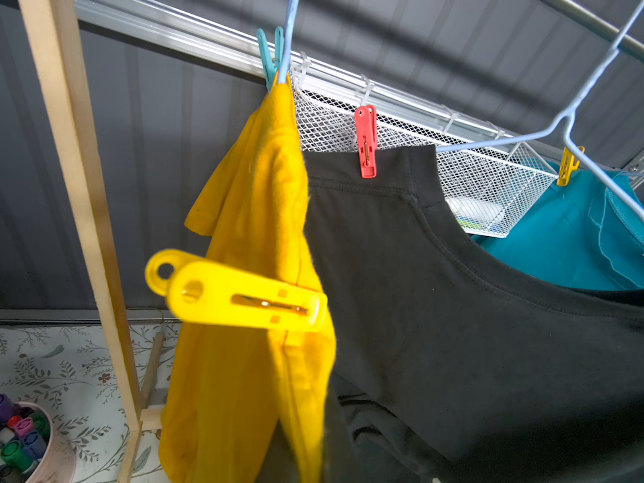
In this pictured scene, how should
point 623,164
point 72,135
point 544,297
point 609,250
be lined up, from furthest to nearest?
point 623,164, point 609,250, point 544,297, point 72,135

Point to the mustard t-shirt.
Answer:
(255, 200)

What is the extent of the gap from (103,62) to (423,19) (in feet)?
1.19

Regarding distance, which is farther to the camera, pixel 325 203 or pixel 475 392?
pixel 475 392

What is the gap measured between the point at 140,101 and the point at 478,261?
0.39 m

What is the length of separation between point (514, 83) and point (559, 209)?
0.19 m

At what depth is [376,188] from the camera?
240 millimetres

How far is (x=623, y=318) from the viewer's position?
21.9 cm

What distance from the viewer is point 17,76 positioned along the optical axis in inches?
10.29

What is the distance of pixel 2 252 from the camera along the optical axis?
1.232 feet

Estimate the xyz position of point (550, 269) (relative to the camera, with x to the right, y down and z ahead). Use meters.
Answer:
(0.335, 0.038, 0.417)

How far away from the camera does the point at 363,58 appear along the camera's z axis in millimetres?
339

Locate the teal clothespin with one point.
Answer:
(271,70)

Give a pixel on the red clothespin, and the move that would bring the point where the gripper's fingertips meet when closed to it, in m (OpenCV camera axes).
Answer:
[365,141], offset (0.040, -0.126, 0.127)

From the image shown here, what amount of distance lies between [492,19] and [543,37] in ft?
0.31

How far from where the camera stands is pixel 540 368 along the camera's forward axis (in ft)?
0.86

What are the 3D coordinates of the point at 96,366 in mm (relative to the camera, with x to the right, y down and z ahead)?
(-363, 188, 416)

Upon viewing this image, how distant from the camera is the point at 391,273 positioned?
0.892 ft

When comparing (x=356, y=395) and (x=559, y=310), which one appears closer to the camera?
(x=559, y=310)

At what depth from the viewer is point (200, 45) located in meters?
0.27

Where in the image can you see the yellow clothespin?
(240, 300)
